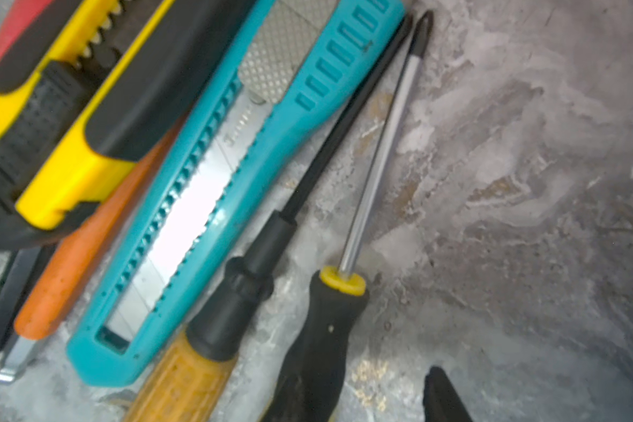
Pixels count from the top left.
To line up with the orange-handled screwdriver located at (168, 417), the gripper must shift left.
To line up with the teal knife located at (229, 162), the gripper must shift left.
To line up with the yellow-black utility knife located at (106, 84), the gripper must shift left.
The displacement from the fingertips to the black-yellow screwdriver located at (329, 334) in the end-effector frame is 7 millimeters left, 6 millimeters up and 13 millimeters forward.
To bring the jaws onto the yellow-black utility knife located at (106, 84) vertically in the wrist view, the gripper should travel 70 millimeters up.
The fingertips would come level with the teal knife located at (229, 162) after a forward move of 39 millimeters.
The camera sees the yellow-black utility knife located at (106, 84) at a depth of 84 millimeters.
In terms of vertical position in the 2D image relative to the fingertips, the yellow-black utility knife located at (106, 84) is further up.
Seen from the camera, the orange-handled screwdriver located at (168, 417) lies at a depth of 102 millimeters.
